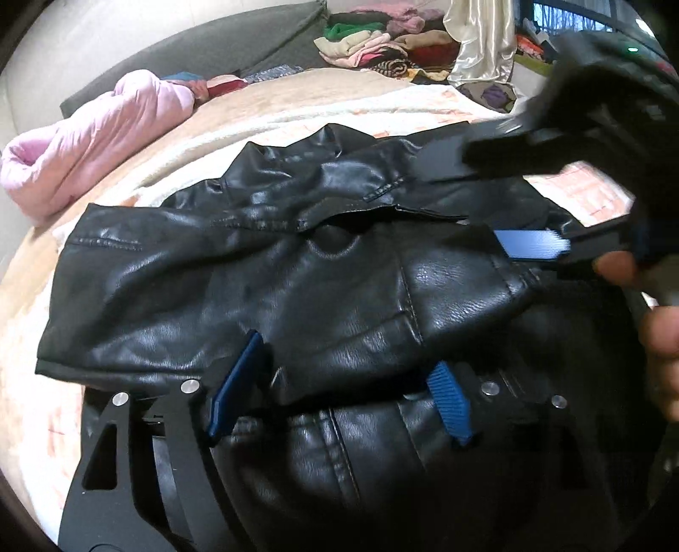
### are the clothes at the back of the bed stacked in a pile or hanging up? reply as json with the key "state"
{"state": "stacked in a pile"}

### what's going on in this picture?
black grippers with blue pads are around a shiny black leather-look garment on a bed, with a pink rolled-up bundle and a pile of clothes in the background.

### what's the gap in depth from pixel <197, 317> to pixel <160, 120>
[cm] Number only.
53.8

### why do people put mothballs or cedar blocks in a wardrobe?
they help keep moths away so their larvae don't eat holes in the clothes.

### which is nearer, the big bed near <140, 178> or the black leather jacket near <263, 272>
black leather jacket

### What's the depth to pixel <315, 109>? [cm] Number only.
47.9

